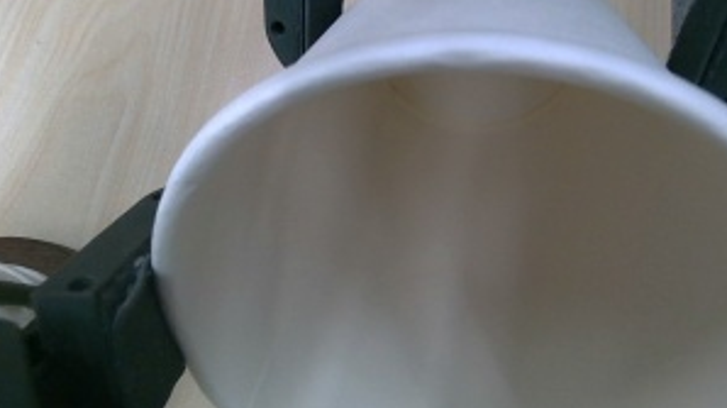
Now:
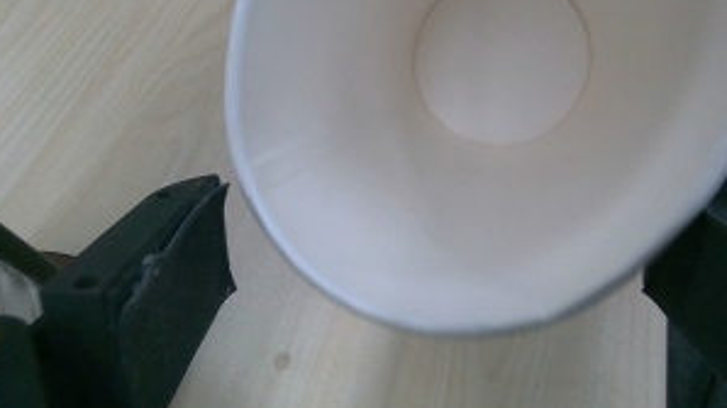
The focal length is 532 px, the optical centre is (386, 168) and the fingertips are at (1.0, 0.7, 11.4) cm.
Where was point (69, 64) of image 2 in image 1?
out of view
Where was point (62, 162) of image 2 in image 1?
[2, 136]
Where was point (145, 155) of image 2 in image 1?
[89, 114]
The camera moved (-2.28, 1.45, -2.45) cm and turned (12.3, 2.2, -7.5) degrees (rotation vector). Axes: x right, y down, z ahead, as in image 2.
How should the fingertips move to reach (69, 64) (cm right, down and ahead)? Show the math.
Match in image 1: out of view, so can't triangulate
Estimated depth: about 27.1 cm
Right of the camera: about -16.3 cm
Down from the camera: about -5.4 cm
Offset = (right, down, depth) - fingertips = (-16.3, -5.4, 27.1) - (1.0, 0.7, 11.4) = (-17.3, -6.1, 15.7) cm
Is that point where the fingertips would close? no
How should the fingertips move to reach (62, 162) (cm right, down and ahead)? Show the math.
Match in image 1: (2, 136)
Lens distortion: small
With the camera's turn undone = (2, 136) rotated by (-12.3, -2.2, 7.5) degrees = (-30, 198)
Shift in x = -30 - 62 = -92 px
Pixels from centre = -30 - 386 = -416 px
Depth = (focal length * move right - pixels from centre * move ahead) / shift = (532 * (-2.28) - (-416) * (-2.45)) / (-92) = (-1212.96 - 1019.2) / (-92) = -2232.16 / (-92) = 24.3 cm
Right of the camera: about -15.0 cm
Down from the camera: about -0.3 cm
Offset = (right, down, depth) - fingertips = (-15.0, -0.3, 24.3) - (1.0, 0.7, 11.4) = (-16.0, -1.0, 12.9) cm
Is that point where the fingertips would close? no
